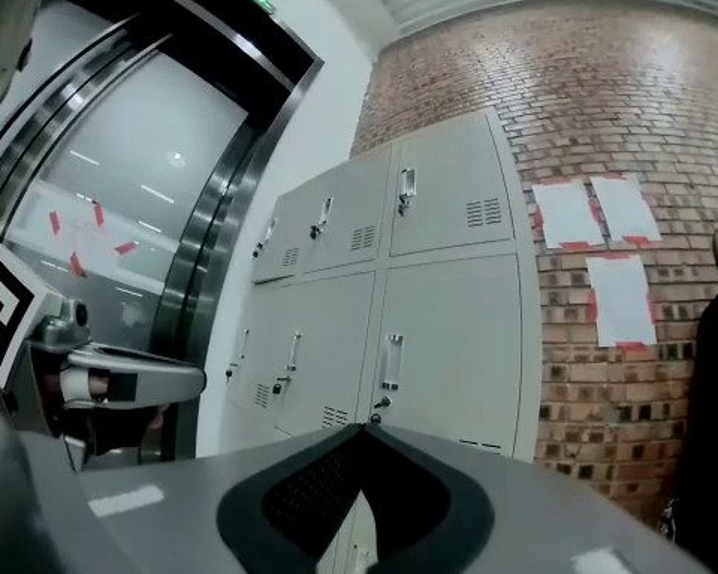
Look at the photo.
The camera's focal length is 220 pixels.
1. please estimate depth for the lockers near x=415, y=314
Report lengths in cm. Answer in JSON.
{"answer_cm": 42.8}
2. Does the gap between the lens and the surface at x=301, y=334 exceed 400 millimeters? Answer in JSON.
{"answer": true}
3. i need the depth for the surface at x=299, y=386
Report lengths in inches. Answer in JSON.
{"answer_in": 20.8}
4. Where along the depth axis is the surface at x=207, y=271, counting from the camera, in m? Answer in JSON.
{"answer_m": 0.744}
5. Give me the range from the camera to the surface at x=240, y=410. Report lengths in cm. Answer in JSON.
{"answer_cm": 64.3}
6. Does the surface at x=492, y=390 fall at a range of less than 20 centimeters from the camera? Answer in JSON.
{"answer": false}
